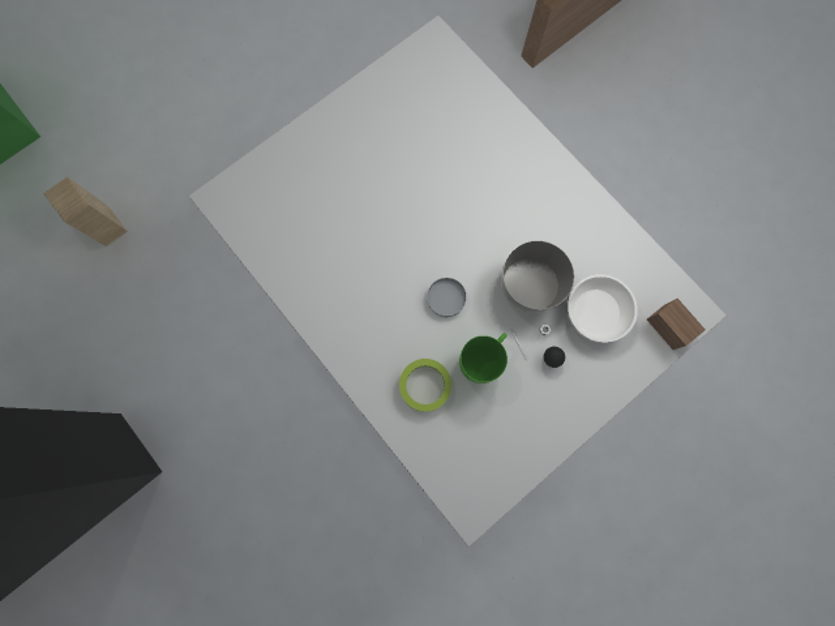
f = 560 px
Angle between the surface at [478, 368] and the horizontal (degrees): 0
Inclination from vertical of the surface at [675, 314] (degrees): 90
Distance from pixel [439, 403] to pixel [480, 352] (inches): 5
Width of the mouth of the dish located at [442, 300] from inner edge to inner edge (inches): 3
